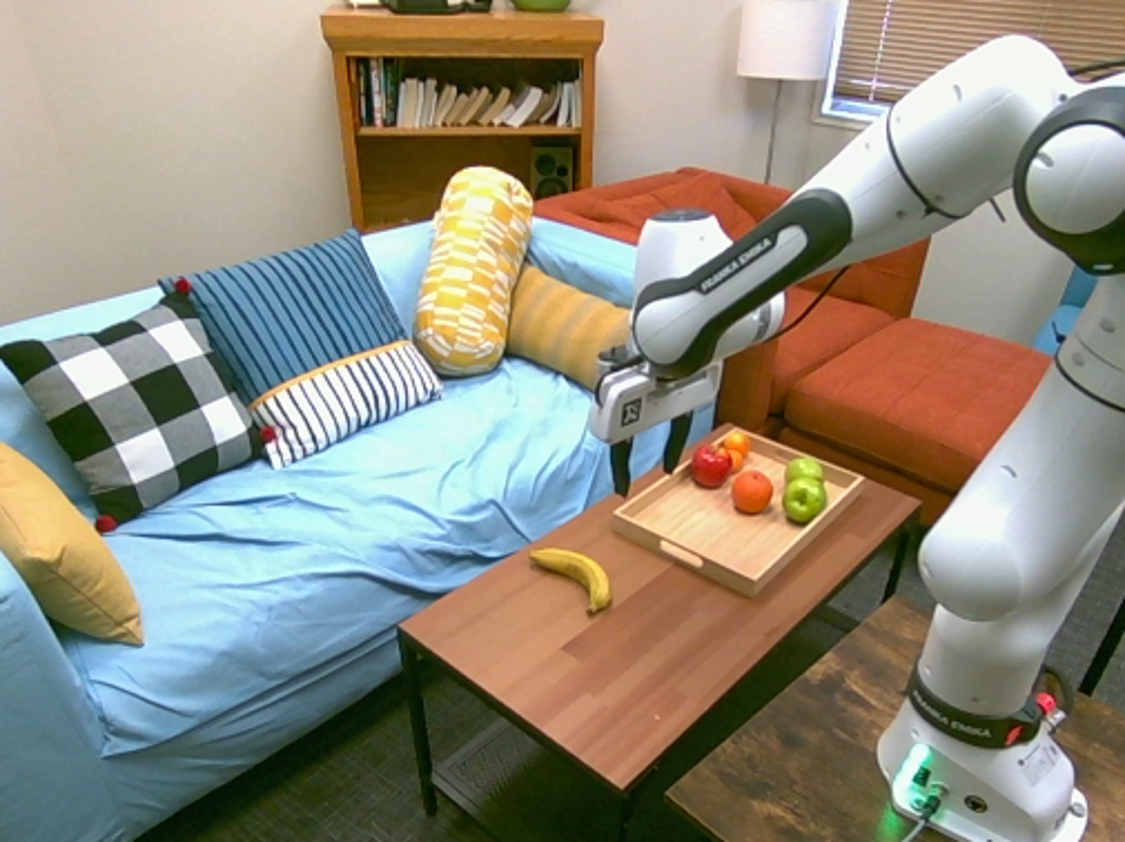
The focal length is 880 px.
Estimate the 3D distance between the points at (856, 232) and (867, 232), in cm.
1.0
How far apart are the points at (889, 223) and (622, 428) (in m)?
0.393
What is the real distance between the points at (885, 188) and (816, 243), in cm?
6.8
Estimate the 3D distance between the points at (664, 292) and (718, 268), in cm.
6.5
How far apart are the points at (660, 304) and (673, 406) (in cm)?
24.1
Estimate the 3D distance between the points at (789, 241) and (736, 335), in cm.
14.4
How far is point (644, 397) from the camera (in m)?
1.055
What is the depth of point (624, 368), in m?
1.022
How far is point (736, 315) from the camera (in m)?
0.833
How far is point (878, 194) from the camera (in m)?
0.739
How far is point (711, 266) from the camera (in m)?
0.828
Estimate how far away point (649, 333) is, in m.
0.886
